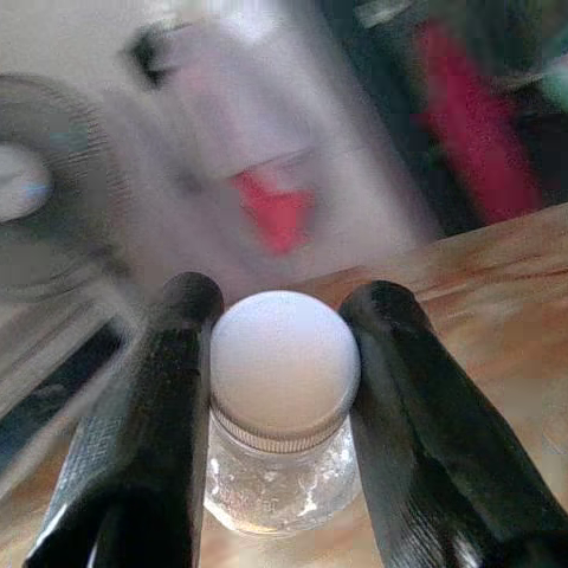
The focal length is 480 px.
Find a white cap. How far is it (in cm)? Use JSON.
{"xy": [284, 360], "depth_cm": 8.4}
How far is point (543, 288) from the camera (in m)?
0.452
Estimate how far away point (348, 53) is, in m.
0.788
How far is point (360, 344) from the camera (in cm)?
8.6
